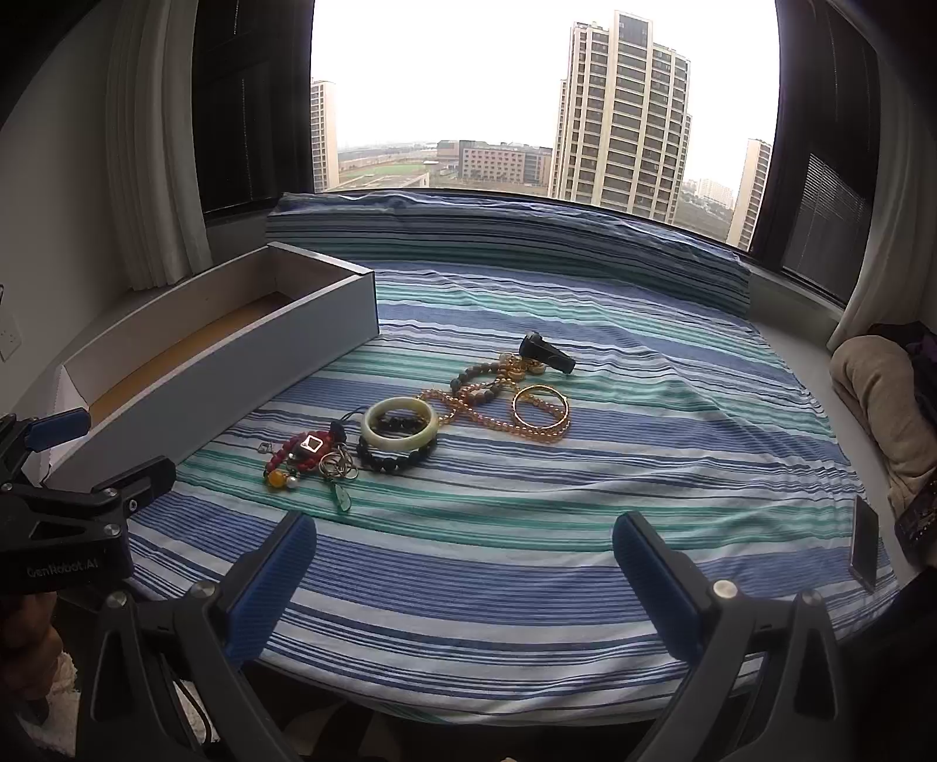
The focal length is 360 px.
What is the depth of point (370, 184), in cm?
82.1
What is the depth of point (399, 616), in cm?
23.5
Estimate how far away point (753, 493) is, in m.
0.314
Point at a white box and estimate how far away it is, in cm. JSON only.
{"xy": [177, 371], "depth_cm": 28.1}
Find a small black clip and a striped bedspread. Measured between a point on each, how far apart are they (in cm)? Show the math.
Small black clip: at (534, 347), depth ≈ 45.0 cm
Striped bedspread: at (469, 591), depth ≈ 25.4 cm
Gap in the image plane ≈ 23.3 cm
Depth gap = 45.0 - 25.4 = 19.6 cm
Total distance = √(gap in the image plane² + depth gap²) = √(23.3² + 19.6²) = 30.4 cm
